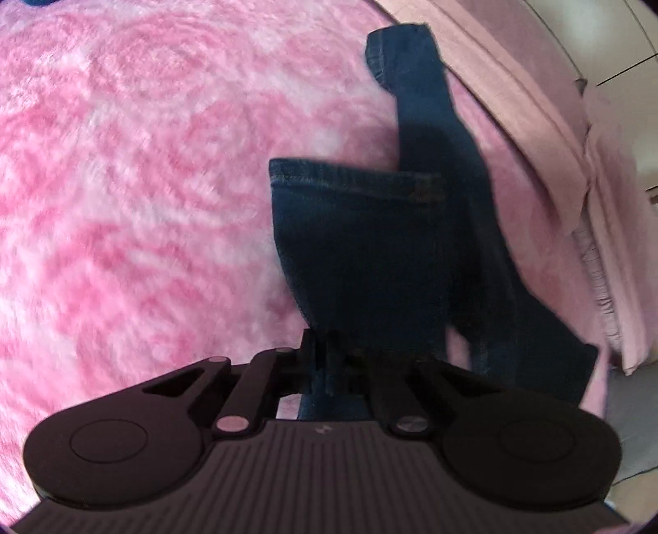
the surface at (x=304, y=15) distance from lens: 25.5 cm
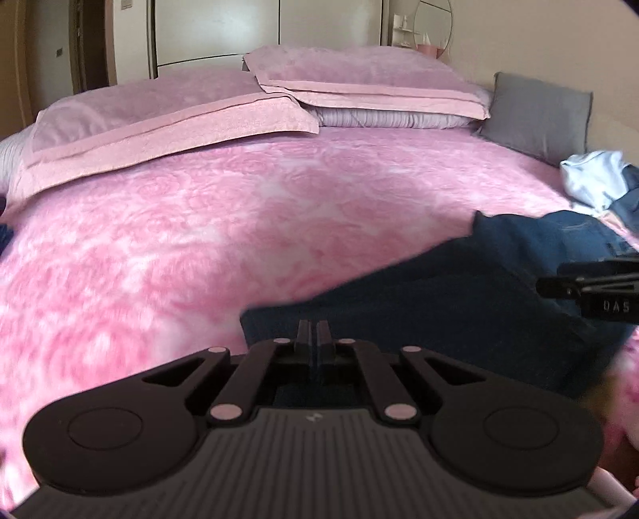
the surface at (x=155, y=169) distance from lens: 52.6 cm
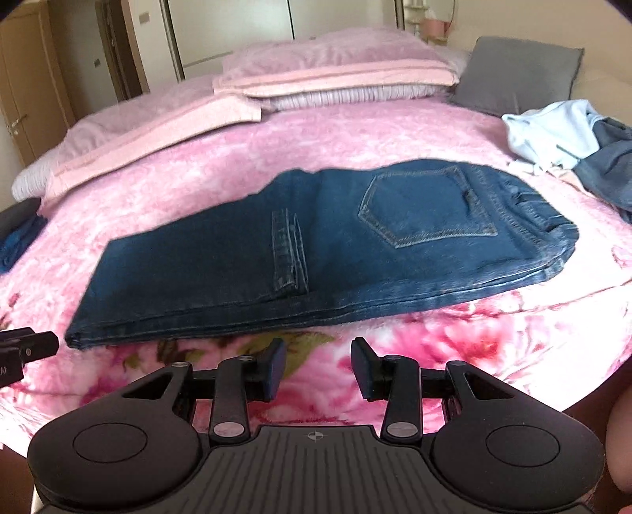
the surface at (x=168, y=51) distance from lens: 140.1 cm
